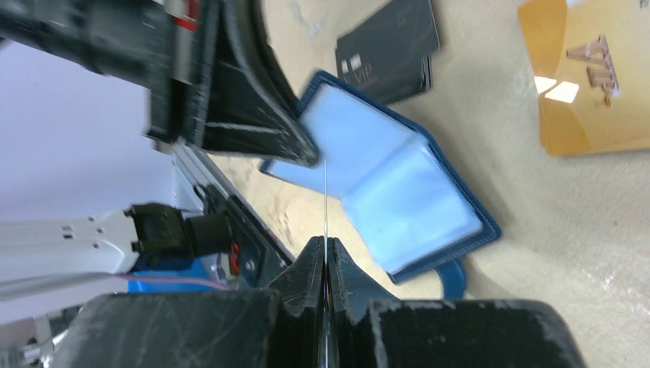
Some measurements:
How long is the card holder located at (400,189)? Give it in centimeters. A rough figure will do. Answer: 17 centimeters
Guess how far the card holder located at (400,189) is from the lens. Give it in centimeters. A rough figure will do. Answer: 23 centimeters
